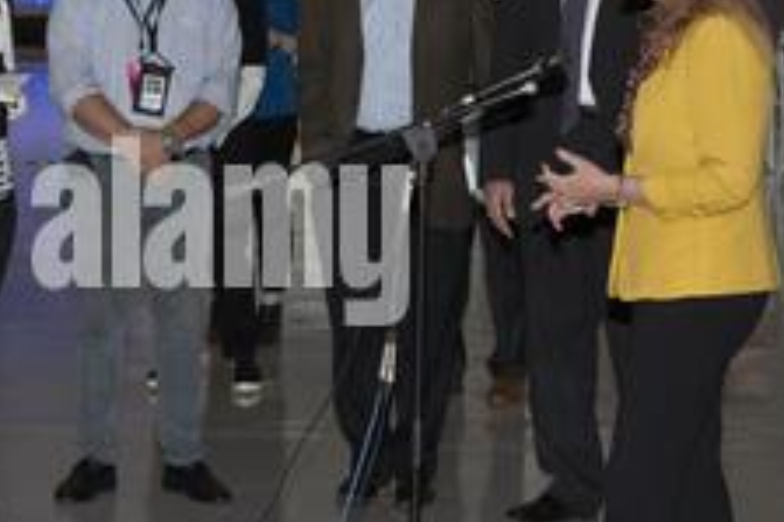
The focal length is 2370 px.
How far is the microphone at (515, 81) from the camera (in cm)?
406.6
